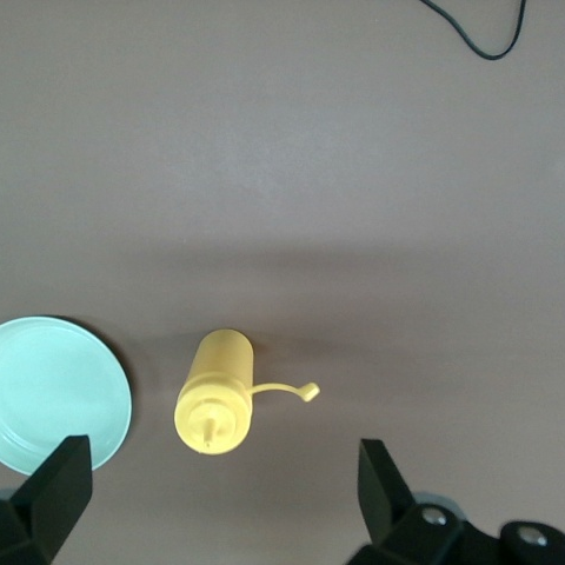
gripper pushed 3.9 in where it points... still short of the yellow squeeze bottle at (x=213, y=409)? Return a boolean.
True
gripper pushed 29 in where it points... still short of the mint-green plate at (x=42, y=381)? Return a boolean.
False
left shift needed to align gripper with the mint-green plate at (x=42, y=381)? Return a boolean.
True
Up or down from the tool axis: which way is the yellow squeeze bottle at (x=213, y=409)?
Down
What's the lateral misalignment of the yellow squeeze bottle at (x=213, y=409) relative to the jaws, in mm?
23 mm left
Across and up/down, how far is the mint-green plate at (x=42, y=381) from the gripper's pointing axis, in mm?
241 mm left, then 98 mm down
